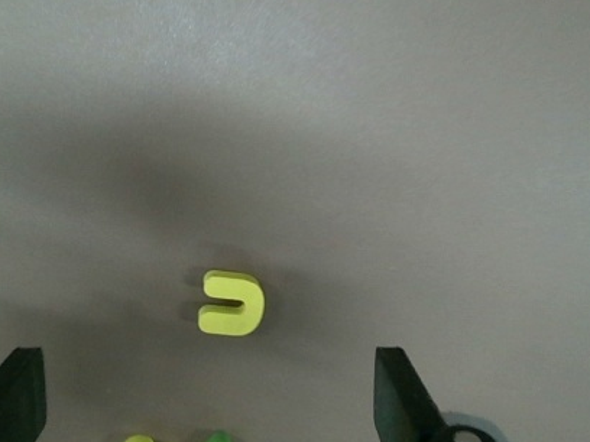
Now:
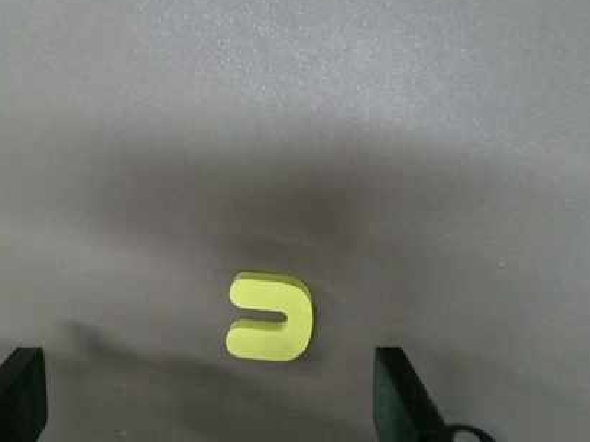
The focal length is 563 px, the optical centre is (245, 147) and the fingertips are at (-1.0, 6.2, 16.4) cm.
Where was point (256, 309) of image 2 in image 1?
[223, 298]
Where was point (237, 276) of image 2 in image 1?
[208, 273]
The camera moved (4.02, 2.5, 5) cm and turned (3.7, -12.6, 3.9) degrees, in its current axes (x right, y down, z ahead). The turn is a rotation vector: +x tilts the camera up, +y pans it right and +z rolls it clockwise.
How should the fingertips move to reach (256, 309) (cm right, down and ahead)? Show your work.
In image 1: (223, 298)
Lens distortion: small
Corrected for the turn = (223, 298) rotated by (-3.7, 12.6, -3.9) degrees = (361, 338)
Disparity in x = 361 − 256 = 105 px
Pixels from centre = 361 − 245 = 116 px
Depth = (focal length × move right − pixels from centre × move ahead) ÷ disparity = (563 × 4.02 − 116 × 5) ÷ 105 = (2263.26 − 580) ÷ 105 = 1683.26 ÷ 105 = 16.0 cm
Right of the camera = (x − centre x) × depth ÷ focal length = (256 − 245) × 16.0 ÷ 563 = 0.3 cm
Down from the camera = (y − centre y) × depth ÷ focal length = (309 − 147) × 16.0 ÷ 563 = 4.6 cm
Offset = (right, down, depth) − fingertips = (0.3, 4.6, 16.0) − (-1.0, 6.2, 16.4) = (1.3, -1.6, -0.4) cm
If I closed now, would that point be between the fingertips? maybe
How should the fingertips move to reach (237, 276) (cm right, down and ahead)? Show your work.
In image 1: (208, 273)
Lens distortion: small
Corrected for the turn = (208, 273) rotated by (-3.7, 12.6, -3.9) degrees = (343, 312)
Disparity in x = 343 − 237 = 106 px
Pixels from centre = 343 − 245 = 98 px
Depth = (focal length × move right − pixels from centre × move ahead) ÷ disparity = (563 × 4.02 − 98 × 5) ÷ 106 = (2263.26 − 490) ÷ 106 = 1773.26 ÷ 106 = 16.7 cm
Right of the camera = (x − centre x) × depth ÷ focal length = (237 − 245) × 16.7 ÷ 563 = -0.2 cm
Down from the camera = (y − centre y) × depth ÷ focal length = (276 − 147) × 16.7 ÷ 563 = 3.8 cm
Offset = (right, down, depth) − fingertips = (-0.2, 3.8, 16.7) − (-1.0, 6.2, 16.4) = (0.8, -2.4, 0.3) cm
If I closed now, would that point be between the fingertips? no
